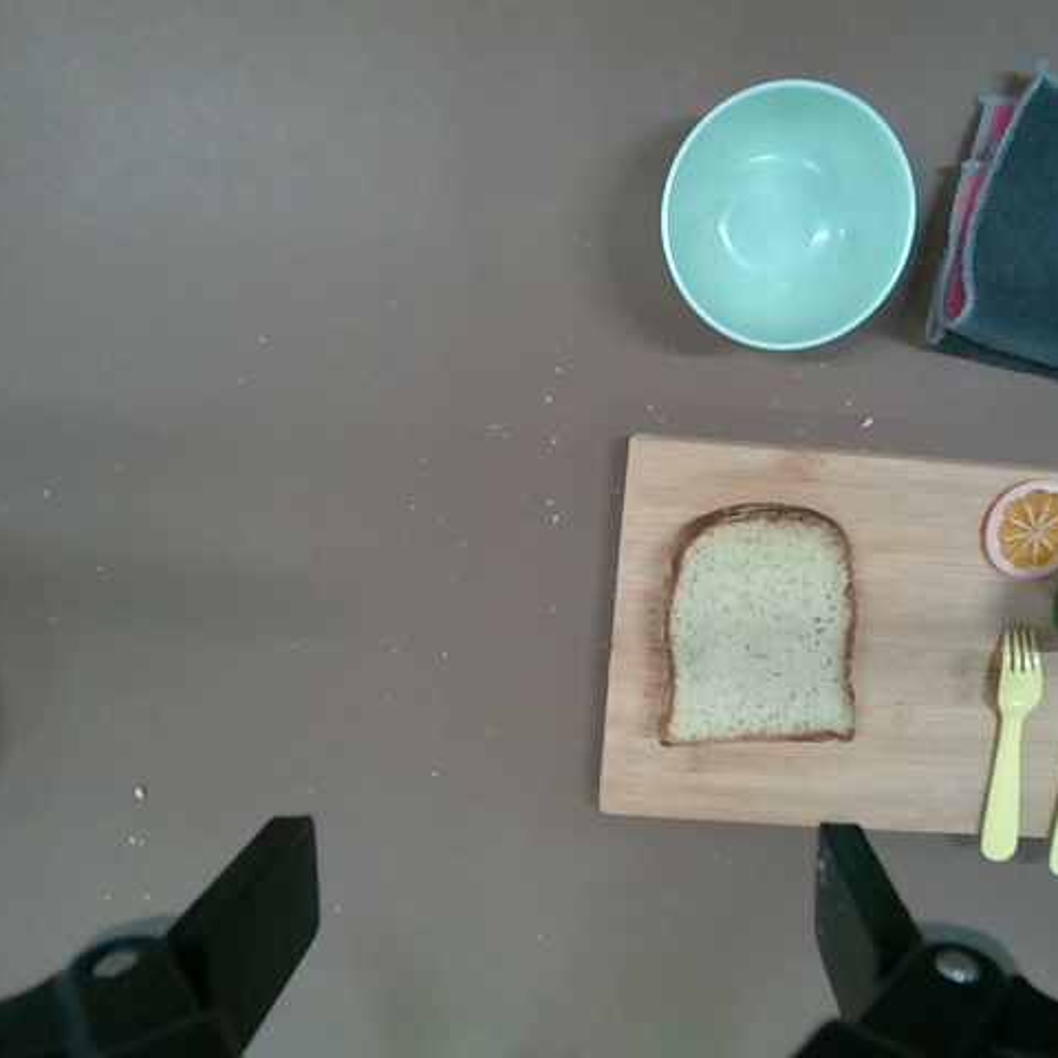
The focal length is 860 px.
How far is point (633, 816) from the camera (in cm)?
54.9
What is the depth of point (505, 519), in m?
0.491
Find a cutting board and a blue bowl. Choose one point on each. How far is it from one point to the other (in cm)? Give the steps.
Cutting board: pixel (937, 607), depth ≈ 49.6 cm
Blue bowl: pixel (790, 188), depth ≈ 42.9 cm
Offset across the image ≈ 23.9 cm
Depth offset = 49.6 - 42.9 = 6.7 cm
Straight-line distance = √(offset across the image² + depth offset²) = √(23.9² + 6.7²) = 24.8 cm
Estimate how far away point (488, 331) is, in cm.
46.1
